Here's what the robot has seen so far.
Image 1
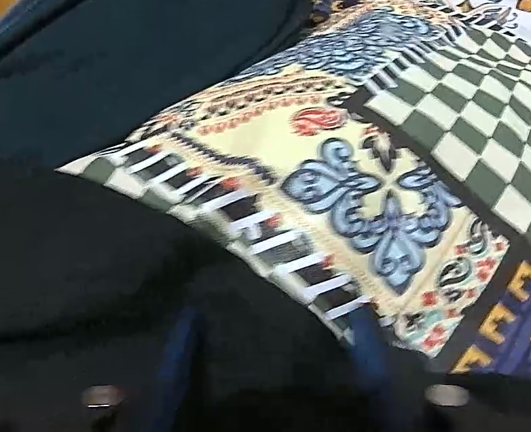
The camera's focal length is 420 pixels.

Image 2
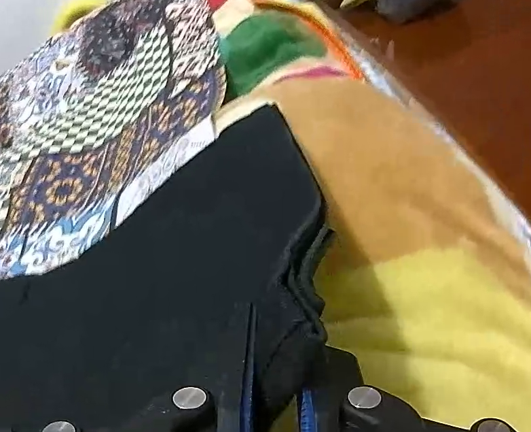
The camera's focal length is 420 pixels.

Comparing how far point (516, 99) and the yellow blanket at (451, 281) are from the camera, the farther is point (516, 99).
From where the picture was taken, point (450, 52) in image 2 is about 112.3 cm away.
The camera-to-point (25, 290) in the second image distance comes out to 28.5 cm.
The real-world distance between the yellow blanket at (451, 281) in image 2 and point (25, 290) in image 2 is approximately 29.3 cm.
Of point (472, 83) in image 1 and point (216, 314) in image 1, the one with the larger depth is point (472, 83) in image 1.
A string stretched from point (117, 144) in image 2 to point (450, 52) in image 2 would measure 107.4 cm.
